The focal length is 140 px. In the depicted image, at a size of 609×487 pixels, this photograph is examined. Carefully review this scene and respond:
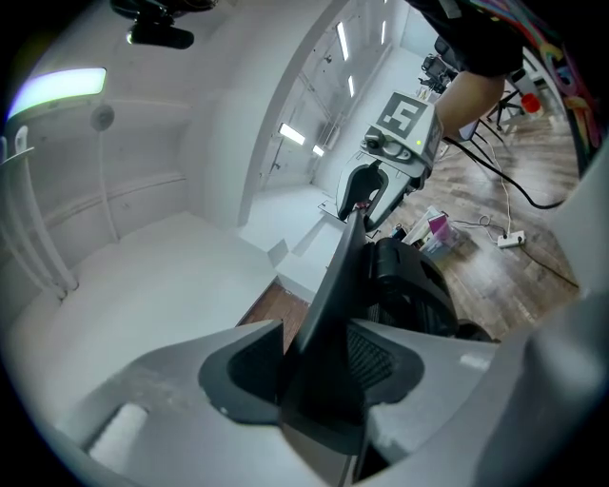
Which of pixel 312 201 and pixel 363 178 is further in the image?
pixel 312 201

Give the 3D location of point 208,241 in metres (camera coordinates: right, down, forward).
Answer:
(-1.144, -0.026, 1.454)

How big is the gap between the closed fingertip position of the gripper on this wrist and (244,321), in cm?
134.4

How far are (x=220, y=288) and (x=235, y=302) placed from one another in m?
0.20

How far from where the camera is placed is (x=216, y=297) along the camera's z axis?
3.497 ft

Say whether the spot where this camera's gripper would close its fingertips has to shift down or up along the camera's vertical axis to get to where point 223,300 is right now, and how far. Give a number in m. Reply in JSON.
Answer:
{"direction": "down", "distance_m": 0.437}

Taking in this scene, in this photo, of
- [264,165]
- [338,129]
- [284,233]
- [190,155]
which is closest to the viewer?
[190,155]

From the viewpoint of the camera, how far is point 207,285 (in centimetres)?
109.7

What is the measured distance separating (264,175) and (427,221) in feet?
9.97

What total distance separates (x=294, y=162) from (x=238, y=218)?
3.19m

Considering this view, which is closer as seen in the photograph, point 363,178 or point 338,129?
point 363,178

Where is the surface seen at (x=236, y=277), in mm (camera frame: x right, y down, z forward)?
(-710, 337, 1308)

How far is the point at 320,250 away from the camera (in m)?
2.40

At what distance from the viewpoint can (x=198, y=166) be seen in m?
1.29

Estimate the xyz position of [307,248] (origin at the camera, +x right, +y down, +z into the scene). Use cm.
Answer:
(-0.6, 8.7, 230.8)

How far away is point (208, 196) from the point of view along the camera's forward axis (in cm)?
144.1

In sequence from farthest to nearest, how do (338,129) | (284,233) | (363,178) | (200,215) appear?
(338,129), (284,233), (200,215), (363,178)

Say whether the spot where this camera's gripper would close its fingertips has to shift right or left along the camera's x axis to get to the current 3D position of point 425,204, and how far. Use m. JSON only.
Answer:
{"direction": "right", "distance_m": 1.800}

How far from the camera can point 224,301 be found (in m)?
1.07

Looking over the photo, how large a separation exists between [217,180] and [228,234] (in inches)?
24.10

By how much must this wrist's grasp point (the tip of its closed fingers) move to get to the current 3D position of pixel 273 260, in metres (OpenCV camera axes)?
(-0.387, 0.131, 1.423)

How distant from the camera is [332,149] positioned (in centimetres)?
487.3

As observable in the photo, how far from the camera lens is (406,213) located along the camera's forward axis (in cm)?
228.9

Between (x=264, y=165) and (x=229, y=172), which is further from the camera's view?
(x=264, y=165)

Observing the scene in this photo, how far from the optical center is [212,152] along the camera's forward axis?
1.19m

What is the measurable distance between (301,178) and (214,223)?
386.8 cm

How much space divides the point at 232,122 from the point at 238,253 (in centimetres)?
136.7
